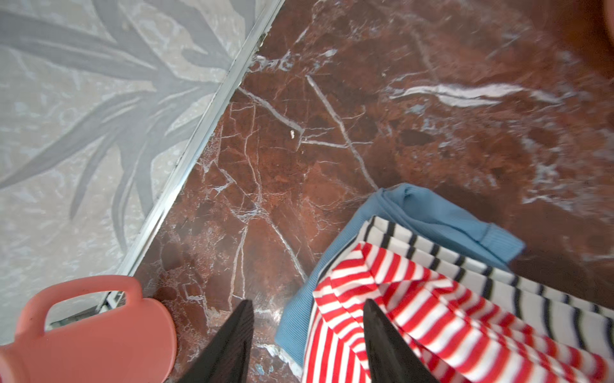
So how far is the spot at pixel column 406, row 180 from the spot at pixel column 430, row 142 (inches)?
1.5 inches.

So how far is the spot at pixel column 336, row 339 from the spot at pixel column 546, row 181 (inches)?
7.6 inches.

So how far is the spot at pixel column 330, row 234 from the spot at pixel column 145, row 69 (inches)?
11.1 inches.

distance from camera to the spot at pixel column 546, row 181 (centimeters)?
16.4 centimeters.

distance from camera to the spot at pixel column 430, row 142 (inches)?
7.6 inches.

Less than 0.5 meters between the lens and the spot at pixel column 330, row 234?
Yes.

